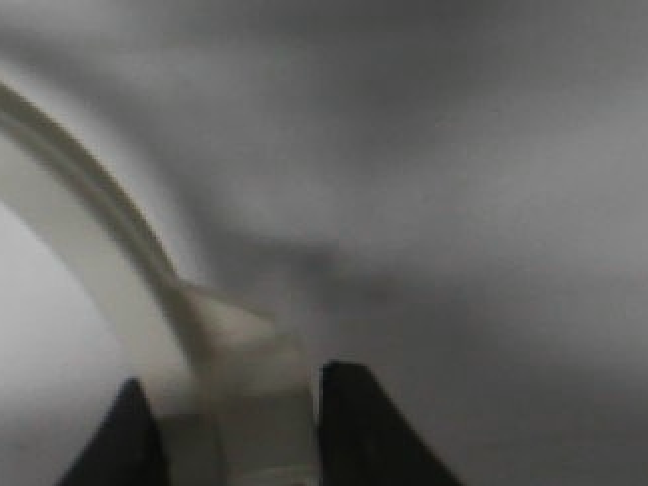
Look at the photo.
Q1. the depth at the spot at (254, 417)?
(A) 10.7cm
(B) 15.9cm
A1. (A)

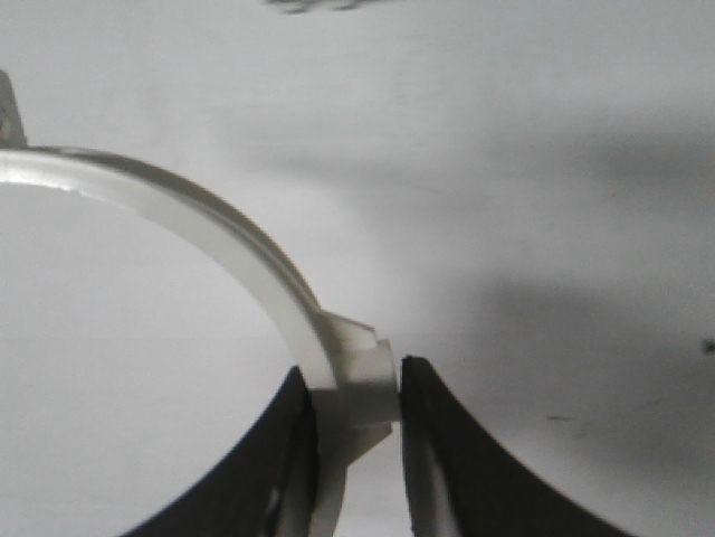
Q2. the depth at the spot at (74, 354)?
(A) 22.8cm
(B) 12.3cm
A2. (A)

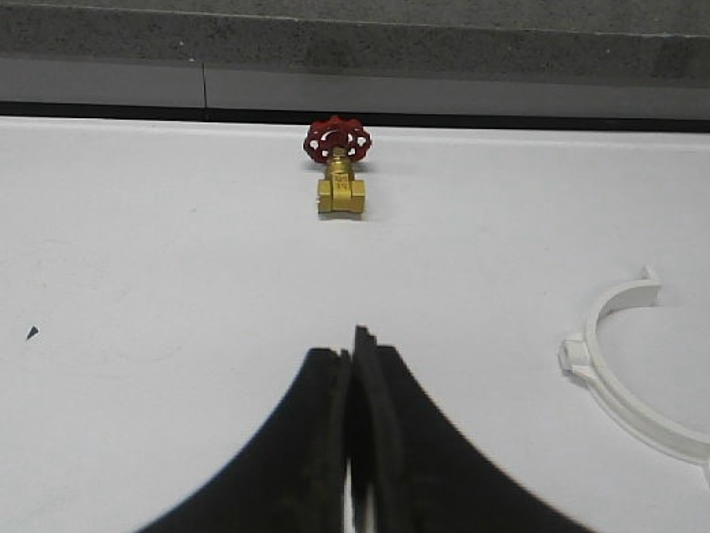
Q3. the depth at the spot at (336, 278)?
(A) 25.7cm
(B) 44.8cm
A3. (B)

